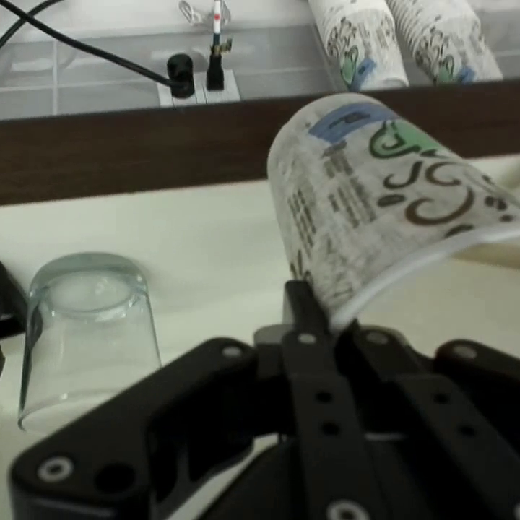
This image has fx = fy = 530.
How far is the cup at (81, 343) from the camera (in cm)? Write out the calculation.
Physical size ~ 7.5 cm
Edge pixels: (26, 338), (157, 350)
Size in pixels = sqrt((157 - 26)**2 + (350 - 338)**2) = 132 px
Distance from the camera = focal length * physical size / size in pixels = 530 * 7.5 / 132 = 30.1 cm
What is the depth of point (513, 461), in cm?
7.8
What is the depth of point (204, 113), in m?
0.29
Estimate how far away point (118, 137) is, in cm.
27.9
